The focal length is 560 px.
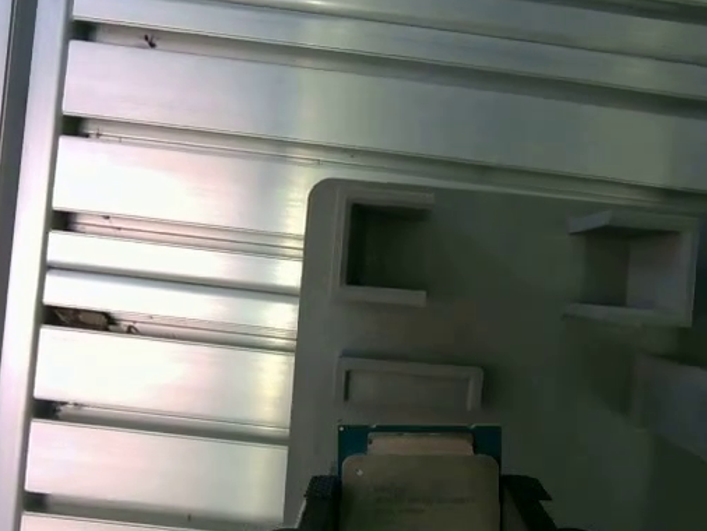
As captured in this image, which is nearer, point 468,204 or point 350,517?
point 350,517

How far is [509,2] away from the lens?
23.3cm

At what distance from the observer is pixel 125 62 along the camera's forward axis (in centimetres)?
23.6

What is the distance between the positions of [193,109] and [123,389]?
121 millimetres

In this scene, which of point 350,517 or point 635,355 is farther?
point 635,355

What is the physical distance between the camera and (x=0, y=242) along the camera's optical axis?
23.6cm

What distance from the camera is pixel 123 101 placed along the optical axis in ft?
0.78

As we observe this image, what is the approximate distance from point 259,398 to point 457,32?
0.17 metres

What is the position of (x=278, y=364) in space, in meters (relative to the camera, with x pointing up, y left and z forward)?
(-0.041, 0.031, 0.232)

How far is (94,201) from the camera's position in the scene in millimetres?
236

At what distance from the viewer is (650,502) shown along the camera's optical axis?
222 mm

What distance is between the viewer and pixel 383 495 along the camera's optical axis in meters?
0.14

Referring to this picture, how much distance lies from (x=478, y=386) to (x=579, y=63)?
0.14 meters

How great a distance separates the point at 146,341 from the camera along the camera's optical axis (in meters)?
0.23

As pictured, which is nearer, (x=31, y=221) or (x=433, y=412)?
(x=433, y=412)

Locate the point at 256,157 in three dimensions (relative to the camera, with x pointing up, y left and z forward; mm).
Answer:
(45, 40, 235)

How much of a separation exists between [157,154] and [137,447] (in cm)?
12.3

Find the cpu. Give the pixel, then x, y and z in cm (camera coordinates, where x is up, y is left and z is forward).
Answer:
[418,520], at (-6.8, -1.7, 14.4)
